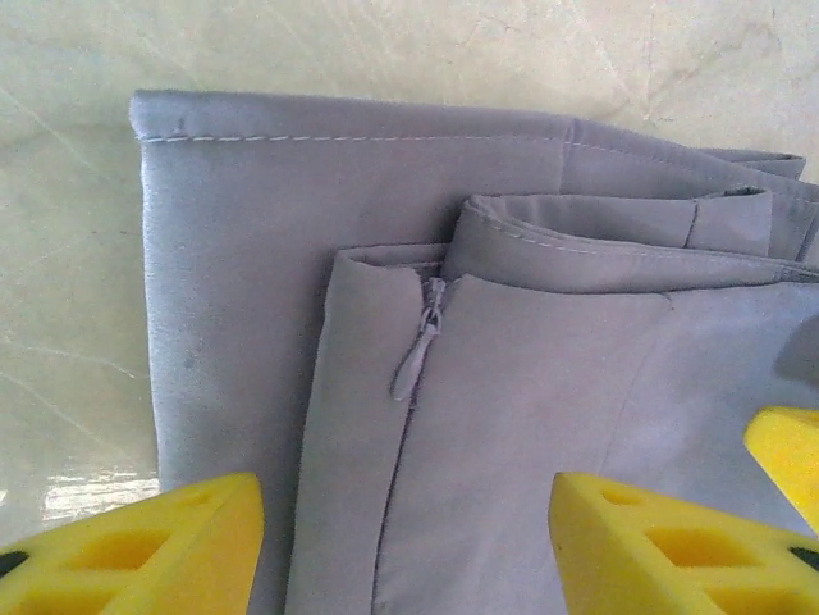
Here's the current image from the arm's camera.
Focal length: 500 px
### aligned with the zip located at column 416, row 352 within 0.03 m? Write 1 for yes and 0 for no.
1

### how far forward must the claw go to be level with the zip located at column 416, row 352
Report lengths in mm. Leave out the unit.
28

